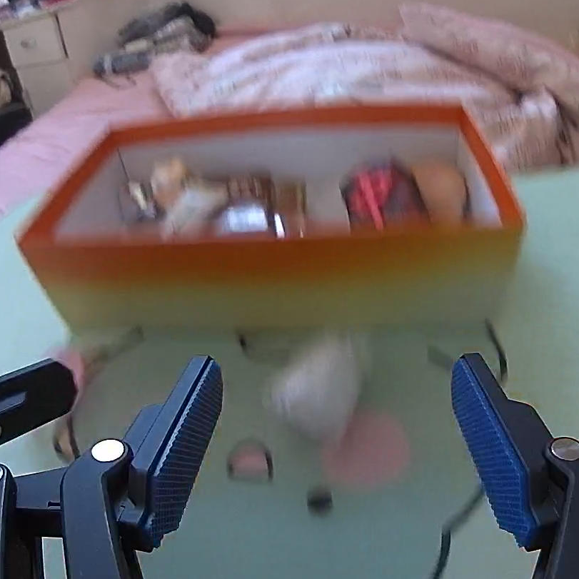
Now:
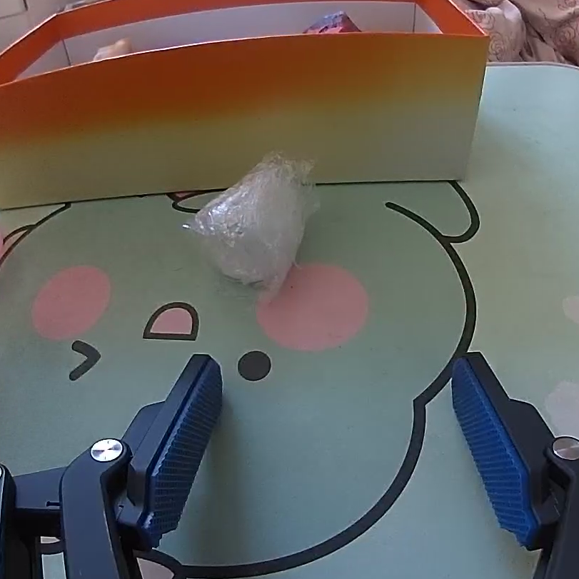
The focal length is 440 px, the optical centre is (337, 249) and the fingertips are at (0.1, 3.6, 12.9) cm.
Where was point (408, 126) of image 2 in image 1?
[451, 293]
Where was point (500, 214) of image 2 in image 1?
[526, 359]
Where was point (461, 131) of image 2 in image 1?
[497, 286]
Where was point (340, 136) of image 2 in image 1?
[392, 302]
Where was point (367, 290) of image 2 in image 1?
[410, 440]
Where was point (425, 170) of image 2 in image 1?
[463, 314]
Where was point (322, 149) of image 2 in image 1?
[375, 311]
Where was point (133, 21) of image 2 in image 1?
[188, 138]
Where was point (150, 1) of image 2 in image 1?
[205, 124]
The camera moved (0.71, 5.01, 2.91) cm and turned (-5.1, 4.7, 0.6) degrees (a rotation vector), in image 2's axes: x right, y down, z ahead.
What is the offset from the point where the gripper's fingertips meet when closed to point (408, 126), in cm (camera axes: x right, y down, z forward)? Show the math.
Same point in image 1: (451, 293)
Lens distortion: small
With the camera's turn undone = (451, 293) rotated by (5.1, -4.7, -0.6) degrees = (413, 252)
Parallax in y = 252 - 126 = 126 px
Pixels from centre = 252 - 249 = 3 px
Depth = (focal length × move down - pixels from centre × move ahead) / parallax = (440 × 5.01 - 3 × 2.91) / 126 = (2204.4 - 8.73) / 126 = 2195.67 / 126 = 17.4 cm
Right of the camera ≈ 2.9 cm
Down from the camera ≈ -5.1 cm
Offset = (right, down, depth) - fingertips = (2.9, -5.1, 17.4) - (0.1, 3.6, 12.9) = (2.8, -8.7, 4.5) cm
Would the fingertips close on that exact spot? no
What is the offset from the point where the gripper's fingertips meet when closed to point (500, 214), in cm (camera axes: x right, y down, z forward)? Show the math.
Same point in image 1: (526, 359)
Lens distortion: too large to triangulate
Depth by eye ≈ 17.6 cm
Right of the camera ≈ 6.9 cm
Down from the camera ≈ -1.5 cm
Offset = (right, down, depth) - fingertips = (6.9, -1.5, 17.6) - (0.1, 3.6, 12.9) = (6.8, -5.1, 4.7) cm
Would the fingertips close on that exact spot? no
